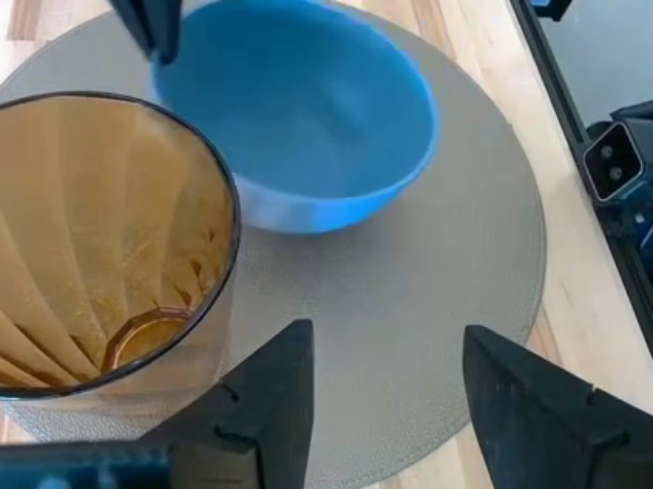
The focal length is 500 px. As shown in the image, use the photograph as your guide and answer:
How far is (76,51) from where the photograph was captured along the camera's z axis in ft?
1.188

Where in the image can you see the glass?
(47, 253)

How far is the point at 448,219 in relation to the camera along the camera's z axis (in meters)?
0.334

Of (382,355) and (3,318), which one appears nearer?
(3,318)

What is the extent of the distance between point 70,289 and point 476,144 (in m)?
0.283

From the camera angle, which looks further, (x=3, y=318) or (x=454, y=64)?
(x=454, y=64)

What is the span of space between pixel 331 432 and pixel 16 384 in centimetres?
15.7

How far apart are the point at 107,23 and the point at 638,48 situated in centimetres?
197.9

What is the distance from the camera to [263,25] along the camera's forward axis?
31.1cm

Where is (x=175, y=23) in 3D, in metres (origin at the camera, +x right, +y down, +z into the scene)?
(-0.070, -0.102, 0.236)

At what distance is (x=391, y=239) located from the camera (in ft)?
1.055

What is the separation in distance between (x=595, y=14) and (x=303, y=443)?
219.4 cm

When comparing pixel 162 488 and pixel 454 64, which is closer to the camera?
pixel 162 488

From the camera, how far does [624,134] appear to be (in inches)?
12.65

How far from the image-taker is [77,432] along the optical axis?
252 millimetres

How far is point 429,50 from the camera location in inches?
15.98

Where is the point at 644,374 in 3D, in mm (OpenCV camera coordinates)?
(199, 81, 299)

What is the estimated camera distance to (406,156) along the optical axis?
28.3 centimetres
